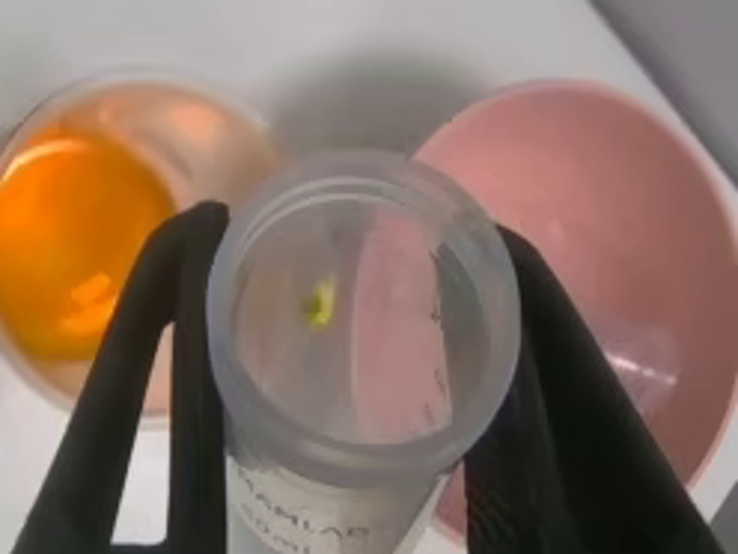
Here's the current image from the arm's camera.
pixel 569,159 camera depth (mm): 340
pixel 611,129 camera depth (mm): 326
line length pixel 653,400 to pixel 569,159 (mm): 89
pixel 254,105 distance from viewpoint (mm): 331
depth reading for pixel 697,379 (mm): 344
